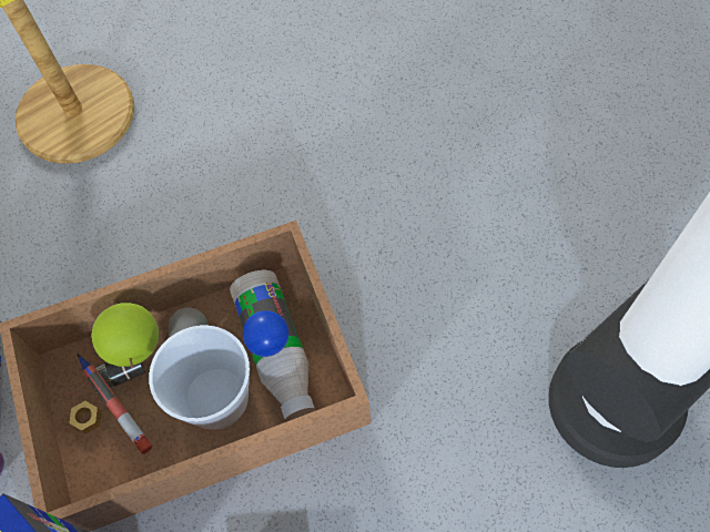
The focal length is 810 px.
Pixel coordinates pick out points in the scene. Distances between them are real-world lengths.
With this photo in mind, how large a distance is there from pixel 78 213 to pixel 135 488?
35.0cm

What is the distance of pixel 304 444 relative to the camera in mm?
771

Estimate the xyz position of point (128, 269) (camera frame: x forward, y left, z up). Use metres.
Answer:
(0.879, 0.245, -0.004)

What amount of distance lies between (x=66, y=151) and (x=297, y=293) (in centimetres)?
32.5

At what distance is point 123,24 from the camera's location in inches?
40.71

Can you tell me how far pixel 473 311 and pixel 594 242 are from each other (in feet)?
0.508

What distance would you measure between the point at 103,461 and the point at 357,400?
0.854ft

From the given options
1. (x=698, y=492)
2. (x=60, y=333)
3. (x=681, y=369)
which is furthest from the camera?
(x=60, y=333)

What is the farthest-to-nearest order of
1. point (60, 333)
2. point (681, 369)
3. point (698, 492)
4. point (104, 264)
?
point (104, 264)
point (60, 333)
point (698, 492)
point (681, 369)

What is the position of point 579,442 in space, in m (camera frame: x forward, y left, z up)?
(0.746, -0.206, -0.162)

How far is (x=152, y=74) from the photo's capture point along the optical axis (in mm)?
996

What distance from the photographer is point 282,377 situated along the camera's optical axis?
2.518 feet

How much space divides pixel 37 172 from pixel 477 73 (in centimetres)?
52.9

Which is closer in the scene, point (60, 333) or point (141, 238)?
point (60, 333)

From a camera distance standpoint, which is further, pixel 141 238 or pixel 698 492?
pixel 141 238

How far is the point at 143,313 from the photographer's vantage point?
77.2 centimetres

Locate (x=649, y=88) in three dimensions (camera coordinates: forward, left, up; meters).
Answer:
(0.956, -0.346, 0.209)

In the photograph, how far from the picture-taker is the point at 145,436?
31.24 inches

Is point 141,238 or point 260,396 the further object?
point 141,238

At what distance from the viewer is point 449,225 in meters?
0.886

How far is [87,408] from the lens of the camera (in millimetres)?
798

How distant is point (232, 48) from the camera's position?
1010mm

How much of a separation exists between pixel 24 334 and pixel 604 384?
53.9 cm
